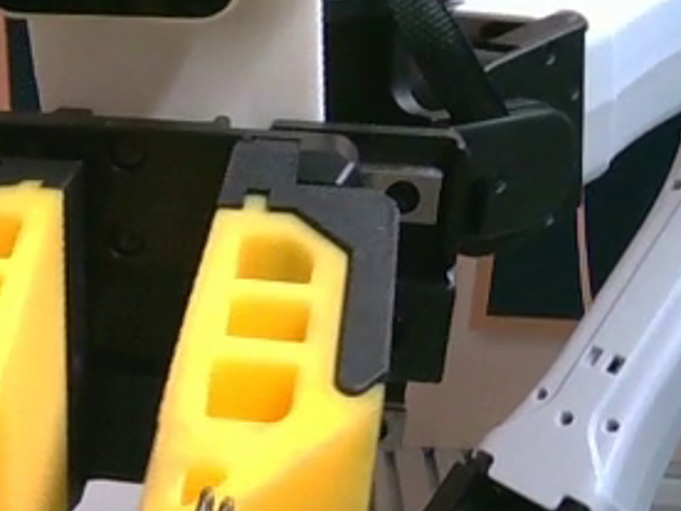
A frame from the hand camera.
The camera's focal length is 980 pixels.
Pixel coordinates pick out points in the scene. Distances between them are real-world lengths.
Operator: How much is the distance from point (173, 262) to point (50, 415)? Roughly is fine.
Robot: approximately 4 centimetres
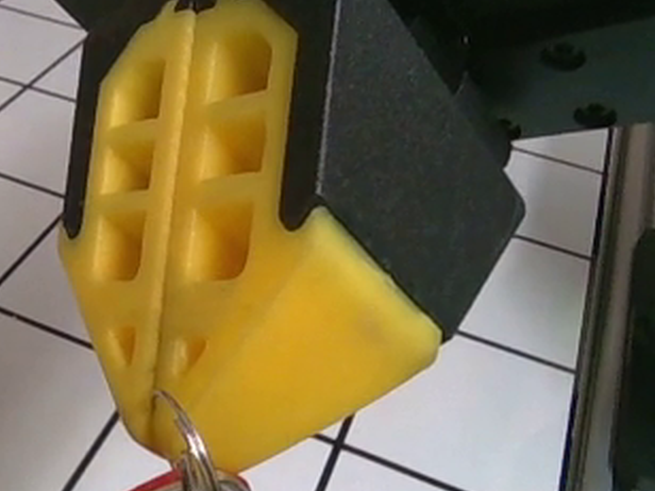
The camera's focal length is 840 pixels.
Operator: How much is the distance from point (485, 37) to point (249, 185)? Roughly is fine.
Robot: approximately 6 centimetres
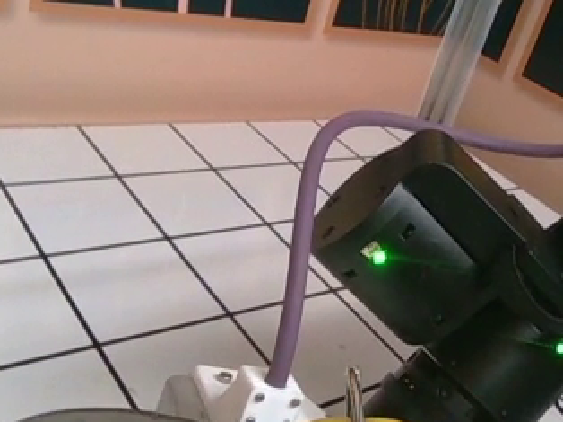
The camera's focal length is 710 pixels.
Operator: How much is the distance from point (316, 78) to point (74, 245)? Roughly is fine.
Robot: approximately 45 centimetres
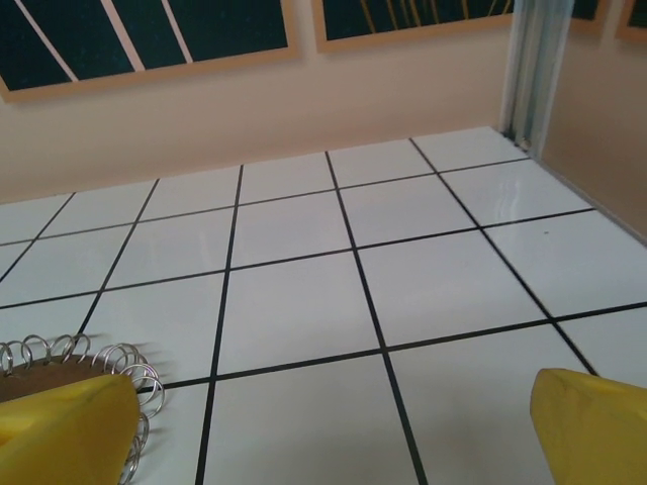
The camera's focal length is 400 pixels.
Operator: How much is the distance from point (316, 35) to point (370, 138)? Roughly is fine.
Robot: approximately 13 centimetres
